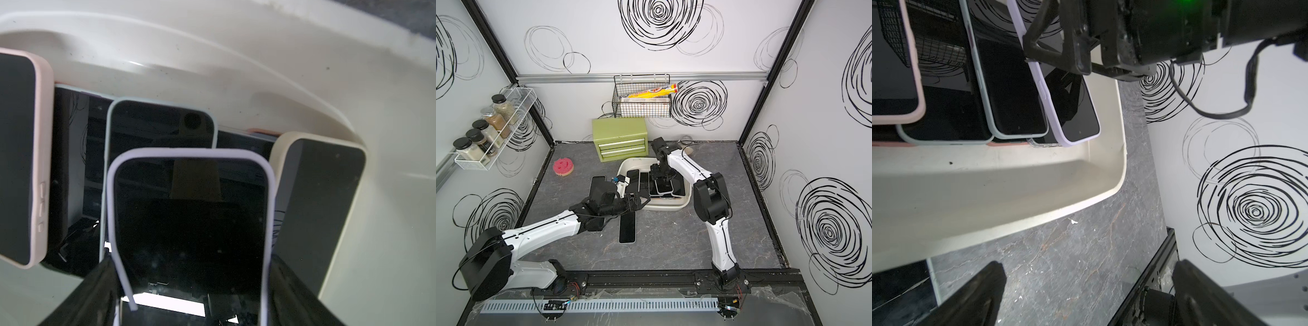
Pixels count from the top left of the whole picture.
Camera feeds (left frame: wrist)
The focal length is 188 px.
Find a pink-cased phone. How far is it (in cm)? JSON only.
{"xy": [0, 154], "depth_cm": 13.8}
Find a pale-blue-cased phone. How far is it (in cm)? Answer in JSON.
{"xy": [161, 124], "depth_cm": 12.5}
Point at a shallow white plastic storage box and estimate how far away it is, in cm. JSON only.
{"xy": [247, 64], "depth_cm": 11.7}
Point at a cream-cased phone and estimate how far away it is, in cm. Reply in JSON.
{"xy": [320, 200], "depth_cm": 13.3}
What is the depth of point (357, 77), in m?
0.093
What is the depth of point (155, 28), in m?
0.109
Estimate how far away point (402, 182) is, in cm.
11.9
